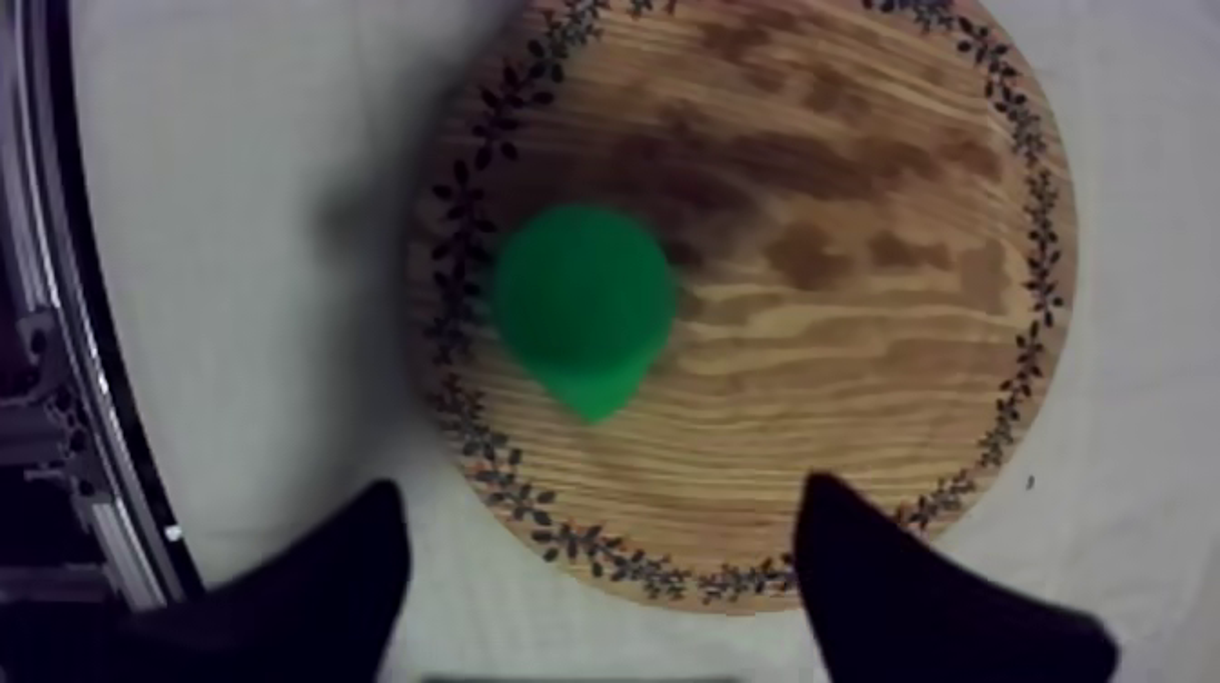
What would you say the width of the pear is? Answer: roughly 6.0 centimeters
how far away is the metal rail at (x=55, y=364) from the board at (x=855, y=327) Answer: About 35.2 centimeters, straight-line.
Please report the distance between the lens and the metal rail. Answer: Maybe 23.2 centimeters.
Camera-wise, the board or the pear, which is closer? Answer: The pear is in front.
